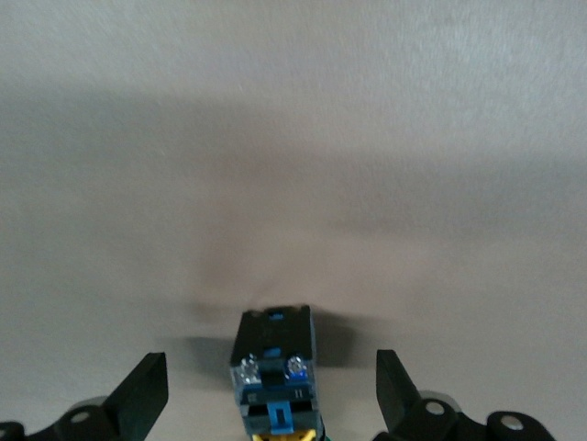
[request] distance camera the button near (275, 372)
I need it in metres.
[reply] Approximately 0.122m.
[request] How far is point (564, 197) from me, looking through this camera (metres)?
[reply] Approximately 0.137m.
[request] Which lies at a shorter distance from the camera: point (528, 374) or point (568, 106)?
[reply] Point (568, 106).
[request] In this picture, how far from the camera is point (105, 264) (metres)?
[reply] Approximately 0.143m.
